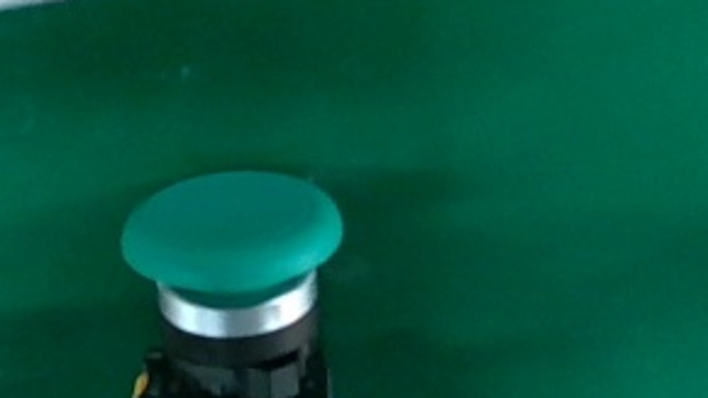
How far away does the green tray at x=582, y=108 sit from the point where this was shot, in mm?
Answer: 177 mm
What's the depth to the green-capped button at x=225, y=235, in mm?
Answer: 167 mm
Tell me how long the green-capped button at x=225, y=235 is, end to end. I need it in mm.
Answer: 39 mm
